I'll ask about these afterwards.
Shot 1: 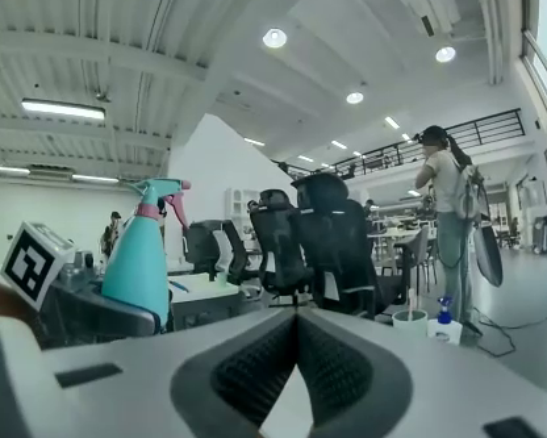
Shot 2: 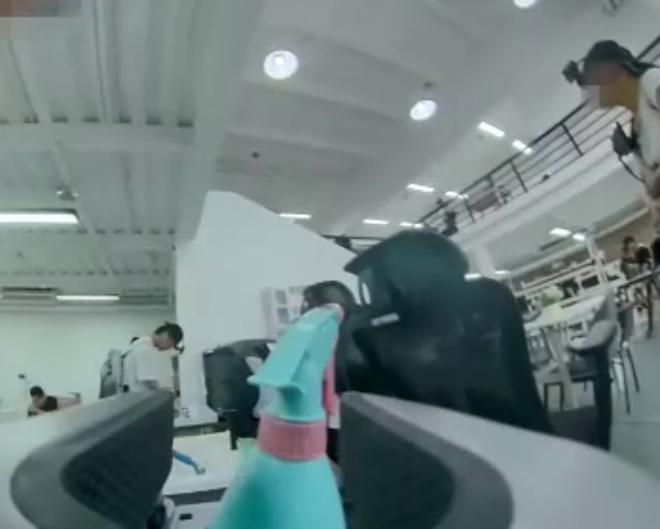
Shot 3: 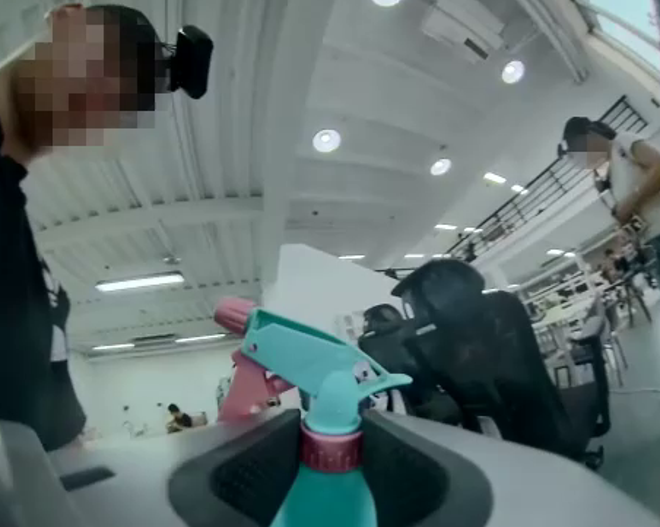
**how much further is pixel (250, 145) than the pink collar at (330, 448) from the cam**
~161 centimetres

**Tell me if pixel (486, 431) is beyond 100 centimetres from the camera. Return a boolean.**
false

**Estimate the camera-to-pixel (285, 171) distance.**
~178 centimetres

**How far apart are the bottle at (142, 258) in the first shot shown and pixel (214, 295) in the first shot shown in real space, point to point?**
~108 centimetres

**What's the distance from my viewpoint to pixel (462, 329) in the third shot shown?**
~53 centimetres

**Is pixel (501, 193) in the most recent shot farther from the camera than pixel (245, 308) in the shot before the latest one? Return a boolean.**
true

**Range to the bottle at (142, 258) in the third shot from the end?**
~21 centimetres

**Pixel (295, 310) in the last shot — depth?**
~356 centimetres

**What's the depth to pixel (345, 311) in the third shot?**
~405 centimetres

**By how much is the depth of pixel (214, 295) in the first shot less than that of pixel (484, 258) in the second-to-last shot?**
427 centimetres

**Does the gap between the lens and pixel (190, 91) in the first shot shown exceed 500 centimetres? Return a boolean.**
false

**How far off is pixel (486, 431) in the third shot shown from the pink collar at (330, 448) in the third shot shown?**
~80 centimetres

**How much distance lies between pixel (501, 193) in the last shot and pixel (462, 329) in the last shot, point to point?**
~680 centimetres

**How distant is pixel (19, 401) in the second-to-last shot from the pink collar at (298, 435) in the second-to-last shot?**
~648 centimetres

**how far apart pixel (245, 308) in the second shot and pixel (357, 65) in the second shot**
~428 centimetres

